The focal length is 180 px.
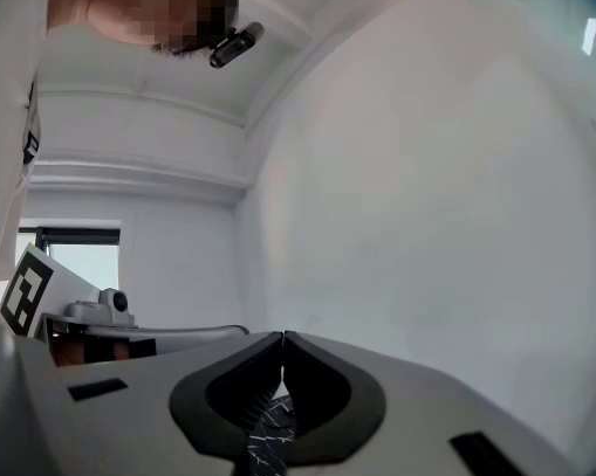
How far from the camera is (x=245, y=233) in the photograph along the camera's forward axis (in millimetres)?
1549

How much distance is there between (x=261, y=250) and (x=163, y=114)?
5.998ft

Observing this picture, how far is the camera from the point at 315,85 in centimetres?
94.6

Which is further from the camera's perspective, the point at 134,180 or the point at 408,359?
the point at 134,180

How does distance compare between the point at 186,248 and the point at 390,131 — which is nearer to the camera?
the point at 390,131

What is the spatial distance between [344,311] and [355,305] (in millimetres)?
65

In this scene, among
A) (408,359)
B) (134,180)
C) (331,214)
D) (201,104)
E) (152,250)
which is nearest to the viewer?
(408,359)

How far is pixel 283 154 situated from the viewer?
3.815 ft

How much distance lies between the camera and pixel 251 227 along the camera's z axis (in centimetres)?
146.7

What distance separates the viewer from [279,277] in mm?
1138

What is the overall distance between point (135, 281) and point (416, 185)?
1875 millimetres

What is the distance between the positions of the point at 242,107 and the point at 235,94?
0.20m

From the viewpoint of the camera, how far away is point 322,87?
0.90 m

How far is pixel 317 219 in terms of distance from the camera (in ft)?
2.97

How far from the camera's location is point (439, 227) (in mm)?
498

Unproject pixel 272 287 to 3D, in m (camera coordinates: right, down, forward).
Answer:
(-0.179, 0.344, 1.201)

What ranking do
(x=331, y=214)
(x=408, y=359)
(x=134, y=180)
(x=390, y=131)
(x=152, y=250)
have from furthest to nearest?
(x=152, y=250)
(x=134, y=180)
(x=331, y=214)
(x=390, y=131)
(x=408, y=359)

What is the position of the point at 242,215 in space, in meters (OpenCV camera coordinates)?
(-0.513, -0.212, 1.608)

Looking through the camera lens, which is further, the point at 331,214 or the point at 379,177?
the point at 331,214

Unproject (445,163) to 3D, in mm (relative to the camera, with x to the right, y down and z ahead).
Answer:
(492, -254, 479)

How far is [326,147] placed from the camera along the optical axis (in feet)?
2.88

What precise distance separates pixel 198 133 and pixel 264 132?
824 millimetres

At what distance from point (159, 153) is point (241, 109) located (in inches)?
47.59
